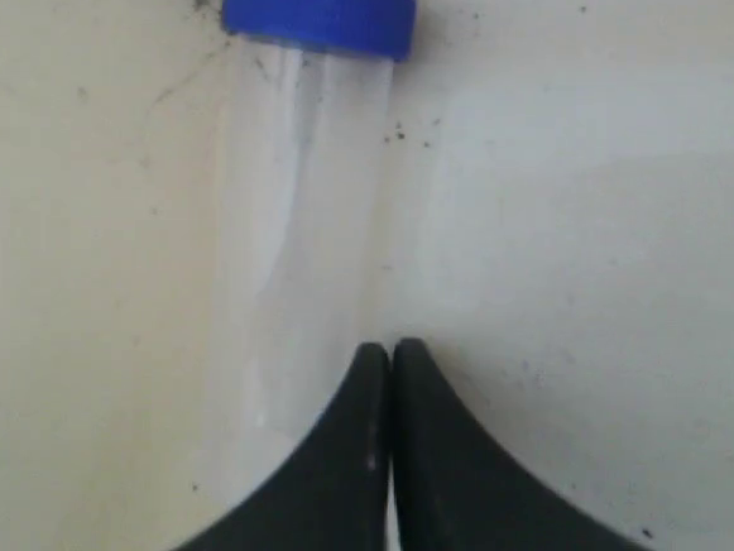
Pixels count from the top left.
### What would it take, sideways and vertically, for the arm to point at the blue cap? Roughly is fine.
left: 13 millimeters; up: 71 millimeters

